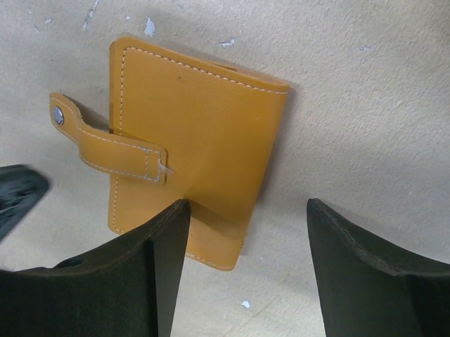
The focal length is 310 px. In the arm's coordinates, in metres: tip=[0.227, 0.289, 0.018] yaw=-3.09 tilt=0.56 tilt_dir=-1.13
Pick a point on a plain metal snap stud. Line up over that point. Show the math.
Plain metal snap stud: at (58, 114)
Going straight down, the gripper lands at: (247, 204)
Gap right in the picture ≈ -0.102 m
Gap up in the picture ≈ 0.039 m
Picture right, in the arm's axes = (cos(yaw), sin(yaw)) = (cos(-3.09), sin(-3.09)) = (-0.999, -0.052)
Picture up, in the arm's axes = (-sin(yaw), cos(yaw)) = (0.052, -0.999)
Move = gap right * picture right + gap up * picture up = -0.102 * (-0.999, -0.052) + 0.039 * (0.052, -0.999) = (0.104, -0.034) m
New position = tip + move = (0.227, 0.289) + (0.104, -0.034) = (0.331, 0.255) m
Distance to move = sqrt(0.104^2 + (-0.034)^2) = 0.109 m
Lined up to begin with (within 0.02 m)? 0.109 >= 0.02, so no
